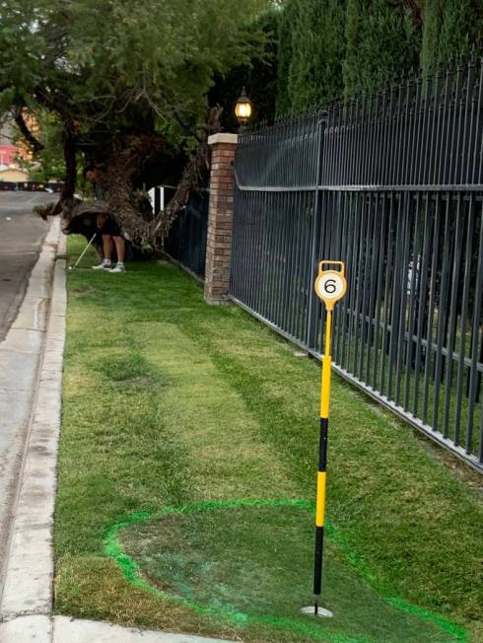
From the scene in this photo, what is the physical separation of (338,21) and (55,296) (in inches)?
240

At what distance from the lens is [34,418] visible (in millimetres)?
6184

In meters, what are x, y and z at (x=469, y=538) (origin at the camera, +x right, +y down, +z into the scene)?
(1.17, 1.11, 4.23)

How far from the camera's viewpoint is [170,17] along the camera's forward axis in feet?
43.8

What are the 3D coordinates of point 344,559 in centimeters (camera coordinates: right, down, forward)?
(50, 116, 403)

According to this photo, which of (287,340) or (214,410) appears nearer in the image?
(214,410)

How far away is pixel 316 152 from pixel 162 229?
25.6ft

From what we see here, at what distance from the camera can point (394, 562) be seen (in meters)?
3.98

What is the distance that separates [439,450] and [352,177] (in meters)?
2.82

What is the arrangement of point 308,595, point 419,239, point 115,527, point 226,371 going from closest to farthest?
point 308,595 → point 115,527 → point 419,239 → point 226,371

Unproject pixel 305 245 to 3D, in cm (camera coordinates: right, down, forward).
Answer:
(68, -82, 886)

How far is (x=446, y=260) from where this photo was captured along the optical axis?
571 cm

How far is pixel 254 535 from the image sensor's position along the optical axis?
13.9 feet

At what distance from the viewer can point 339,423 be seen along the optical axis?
6227 millimetres

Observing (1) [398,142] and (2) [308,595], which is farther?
(1) [398,142]

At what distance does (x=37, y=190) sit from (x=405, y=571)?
75184mm

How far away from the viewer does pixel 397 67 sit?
1105 centimetres

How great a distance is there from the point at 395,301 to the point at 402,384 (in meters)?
0.87

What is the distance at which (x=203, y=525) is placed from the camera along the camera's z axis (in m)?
4.35

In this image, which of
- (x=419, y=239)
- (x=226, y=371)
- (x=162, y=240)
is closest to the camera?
(x=419, y=239)

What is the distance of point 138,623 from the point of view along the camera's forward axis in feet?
11.0

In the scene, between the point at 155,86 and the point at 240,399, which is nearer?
the point at 240,399

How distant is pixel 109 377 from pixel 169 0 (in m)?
8.40
